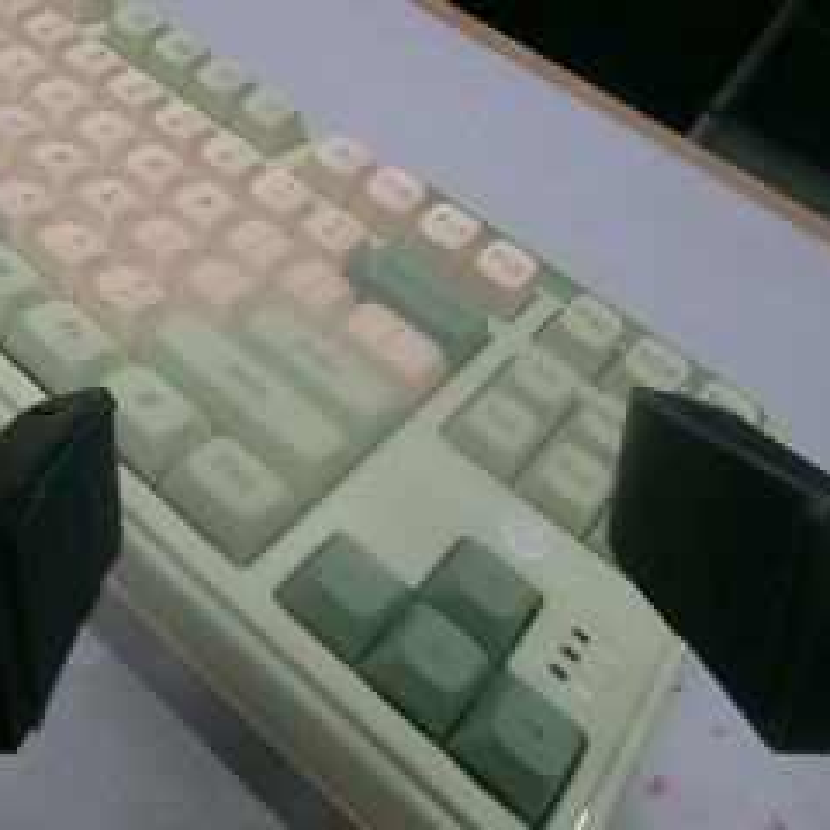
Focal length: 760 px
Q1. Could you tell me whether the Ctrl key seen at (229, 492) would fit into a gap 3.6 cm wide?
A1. yes

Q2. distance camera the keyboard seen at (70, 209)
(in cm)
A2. 18.5 cm

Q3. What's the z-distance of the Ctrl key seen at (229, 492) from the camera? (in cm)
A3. 13.9 cm

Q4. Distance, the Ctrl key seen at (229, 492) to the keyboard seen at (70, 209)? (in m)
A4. 0.091 m

